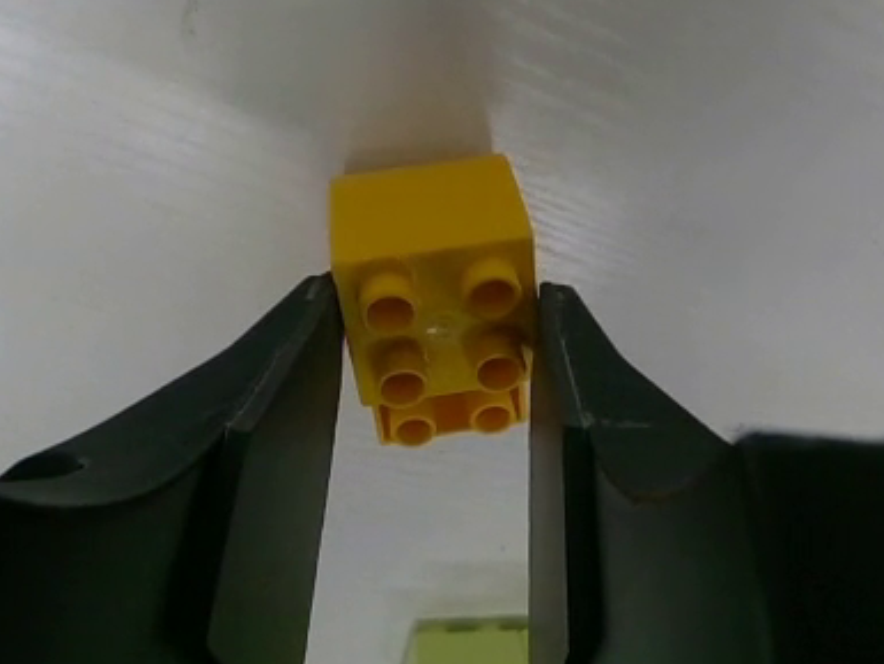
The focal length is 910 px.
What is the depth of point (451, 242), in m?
0.139
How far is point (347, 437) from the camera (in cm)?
21.1
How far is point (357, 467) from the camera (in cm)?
21.7
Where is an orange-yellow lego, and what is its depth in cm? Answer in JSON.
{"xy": [432, 240], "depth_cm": 14.0}
